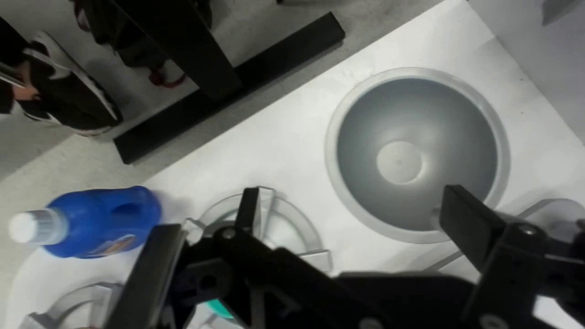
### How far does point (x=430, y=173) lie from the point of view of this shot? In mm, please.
330 mm.

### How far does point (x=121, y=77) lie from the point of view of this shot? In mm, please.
845 mm.

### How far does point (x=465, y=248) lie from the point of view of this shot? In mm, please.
141 mm.

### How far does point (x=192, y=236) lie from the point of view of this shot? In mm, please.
301 mm.

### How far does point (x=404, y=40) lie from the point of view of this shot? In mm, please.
329 mm.

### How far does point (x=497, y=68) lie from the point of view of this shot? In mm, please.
313 mm.

